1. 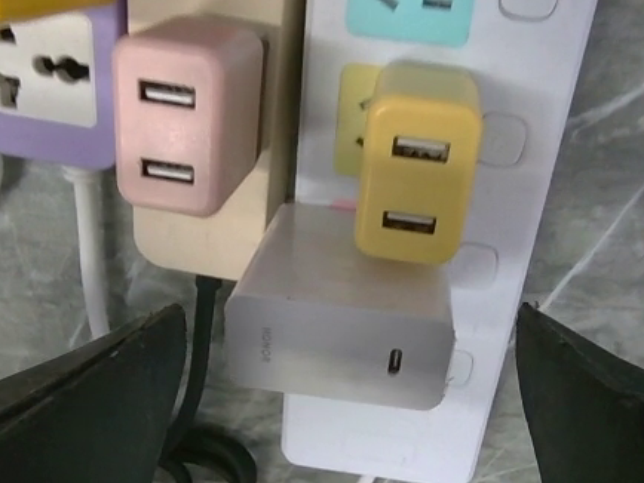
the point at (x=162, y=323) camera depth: 0.136 m.
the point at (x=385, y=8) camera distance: 0.159 m.
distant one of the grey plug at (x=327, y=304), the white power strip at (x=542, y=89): The white power strip.
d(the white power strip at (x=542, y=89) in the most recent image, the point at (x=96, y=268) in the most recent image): 0.178 m.
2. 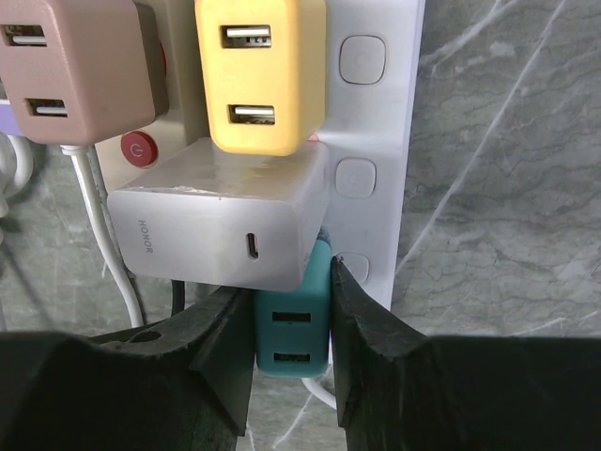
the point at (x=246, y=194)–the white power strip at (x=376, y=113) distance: 0.062 m.
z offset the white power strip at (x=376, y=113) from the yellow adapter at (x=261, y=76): 0.040 m.
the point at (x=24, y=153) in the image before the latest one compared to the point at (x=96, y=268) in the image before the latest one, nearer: The point at (x=24, y=153) in the image before the latest one.
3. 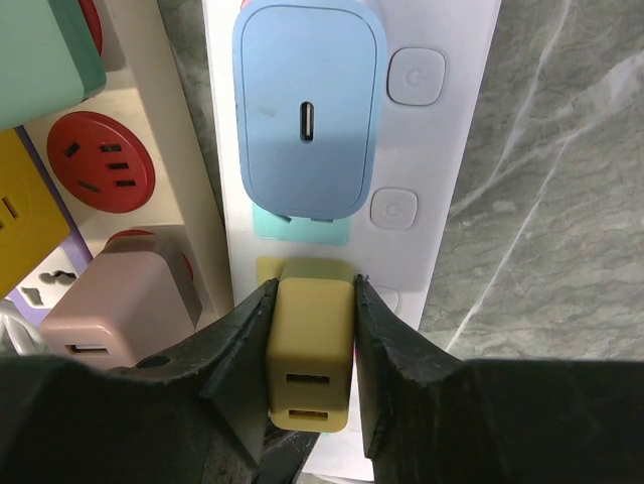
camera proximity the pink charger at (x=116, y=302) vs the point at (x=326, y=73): The point at (x=326, y=73).
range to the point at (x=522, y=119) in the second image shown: 0.148 m.
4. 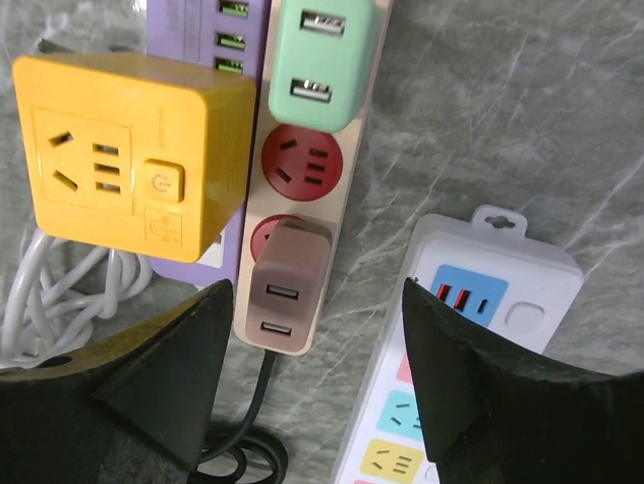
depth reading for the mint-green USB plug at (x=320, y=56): 0.112 m.
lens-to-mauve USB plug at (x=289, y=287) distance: 0.151 m.
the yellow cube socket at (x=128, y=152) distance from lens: 0.123 m.
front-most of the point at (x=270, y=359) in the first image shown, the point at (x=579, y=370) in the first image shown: The point at (x=579, y=370) in the first image shown.
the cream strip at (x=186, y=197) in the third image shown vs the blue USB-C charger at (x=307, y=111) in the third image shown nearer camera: The blue USB-C charger.
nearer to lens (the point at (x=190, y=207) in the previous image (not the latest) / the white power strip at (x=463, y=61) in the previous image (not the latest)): The white power strip at (x=463, y=61) in the previous image (not the latest).
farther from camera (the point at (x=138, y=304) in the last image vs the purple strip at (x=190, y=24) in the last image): The point at (x=138, y=304) in the last image.
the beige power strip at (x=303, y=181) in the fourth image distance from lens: 0.182 m.
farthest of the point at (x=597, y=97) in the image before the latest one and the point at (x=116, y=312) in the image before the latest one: The point at (x=597, y=97) in the image before the latest one.
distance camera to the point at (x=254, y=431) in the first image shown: 0.274 m.
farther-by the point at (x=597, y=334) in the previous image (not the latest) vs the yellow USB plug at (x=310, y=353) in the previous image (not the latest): 0.079 m.
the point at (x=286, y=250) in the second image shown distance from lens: 0.097 m.
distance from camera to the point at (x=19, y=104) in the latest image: 0.121 m.
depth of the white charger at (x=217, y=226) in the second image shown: 0.097 m.
